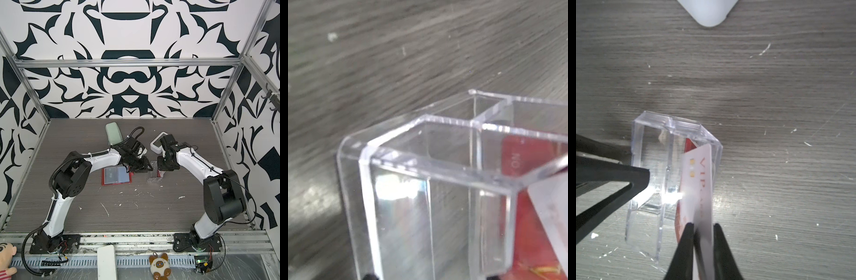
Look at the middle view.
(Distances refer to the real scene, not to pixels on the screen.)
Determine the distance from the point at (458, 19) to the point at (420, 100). 2.9 centimeters
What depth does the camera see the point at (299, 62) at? 6.7 centimeters
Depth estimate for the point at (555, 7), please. 14.5 centimeters
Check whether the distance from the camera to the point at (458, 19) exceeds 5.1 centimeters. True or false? True
